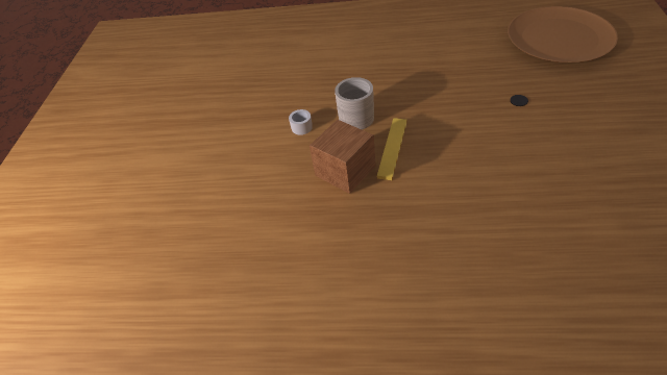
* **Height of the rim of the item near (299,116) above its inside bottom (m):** 0.019
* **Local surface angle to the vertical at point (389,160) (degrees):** 89
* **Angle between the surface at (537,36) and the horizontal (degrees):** 0
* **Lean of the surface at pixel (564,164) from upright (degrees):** 90
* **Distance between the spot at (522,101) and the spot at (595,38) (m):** 0.208
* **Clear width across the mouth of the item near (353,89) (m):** 0.045
